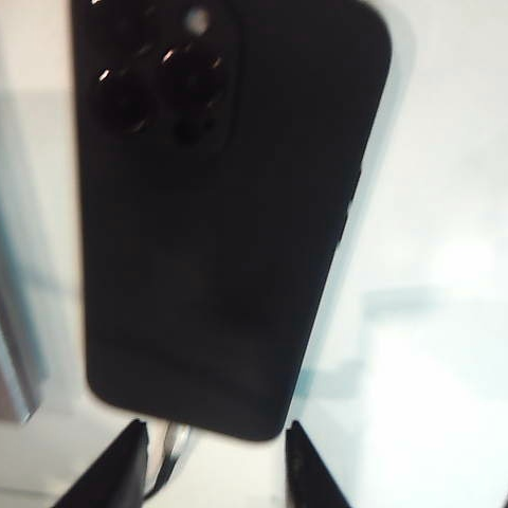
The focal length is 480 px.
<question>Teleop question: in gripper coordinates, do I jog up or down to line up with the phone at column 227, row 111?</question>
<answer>up</answer>
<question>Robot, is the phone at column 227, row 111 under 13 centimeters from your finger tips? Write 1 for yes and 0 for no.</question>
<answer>1</answer>
